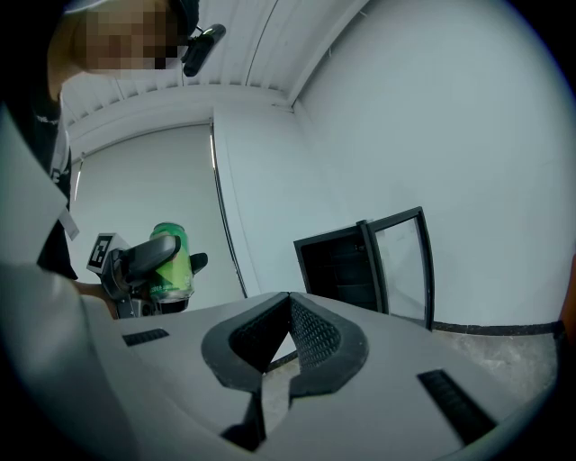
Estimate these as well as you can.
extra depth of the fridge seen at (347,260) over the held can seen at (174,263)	65.2 cm.
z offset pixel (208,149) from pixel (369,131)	29.0 cm.
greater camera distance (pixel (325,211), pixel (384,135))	Pixel (325,211).
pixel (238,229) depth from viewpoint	99.1 cm.
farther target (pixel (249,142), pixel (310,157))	Pixel (310,157).
